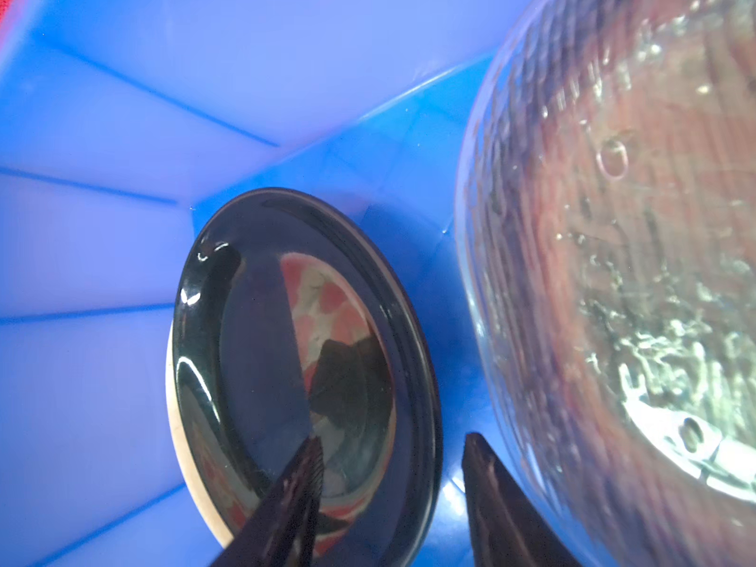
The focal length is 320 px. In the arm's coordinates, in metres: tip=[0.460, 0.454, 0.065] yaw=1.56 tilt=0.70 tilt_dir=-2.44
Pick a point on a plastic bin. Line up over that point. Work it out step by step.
Plastic bin: pixel (136, 109)
Where the gripper would land: (401, 439)
Error right in the picture ≈ -0.086 m
Error up in the picture ≈ 0.105 m
Picture right, in the arm's axes = (cos(yaw), sin(yaw)) = (cos(1.56), sin(1.56)) = (0.011, 1.000)
Picture up, in the arm's axes = (-sin(yaw), cos(yaw)) = (-1.000, 0.011)
Move = error right × picture right + error up × picture up = -0.086 × (0.011, 1.000) + 0.105 × (-1.000, 0.011) = (-0.106, -0.085) m
Target = tip + move = (0.460, 0.454) + (-0.106, -0.085) = (0.354, 0.369) m
Length of the move = √((-0.106)² + (-0.085)²) = 0.136 m
Lined up before the move (within 0.02 m)? 0.136 ≥ 0.02, so no
